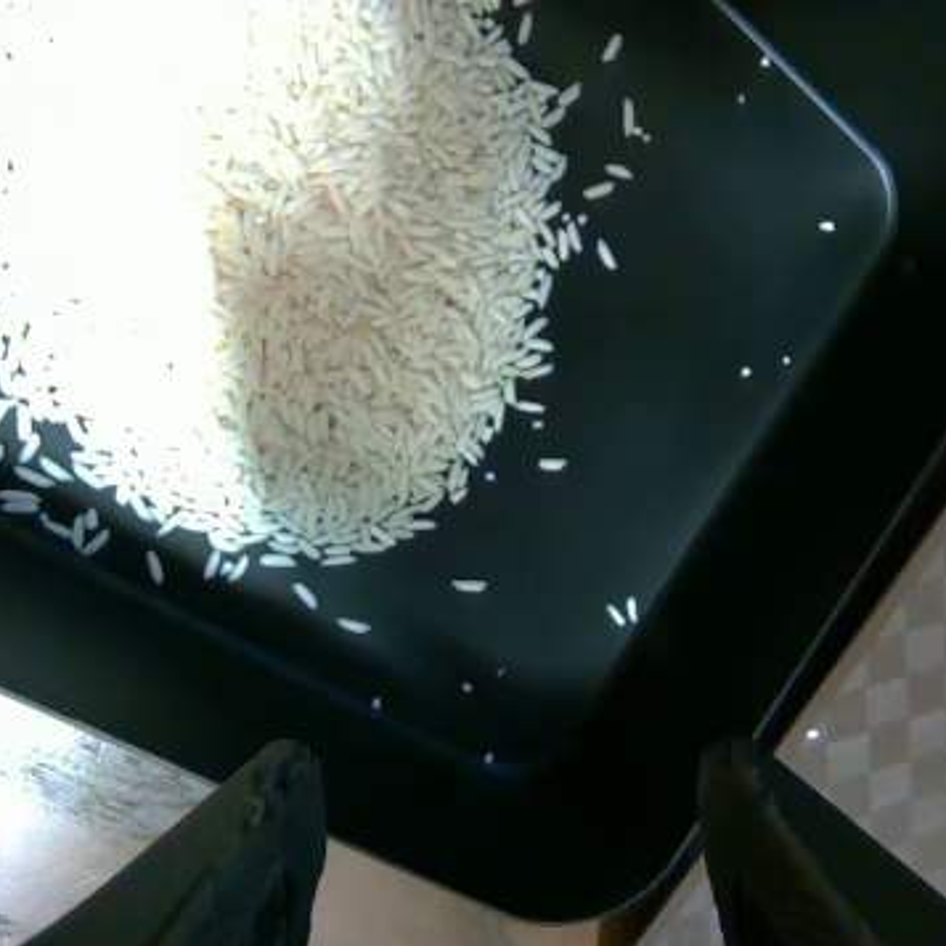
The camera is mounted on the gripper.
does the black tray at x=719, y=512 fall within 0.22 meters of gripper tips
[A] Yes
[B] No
A
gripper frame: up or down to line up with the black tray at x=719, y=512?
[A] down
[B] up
A
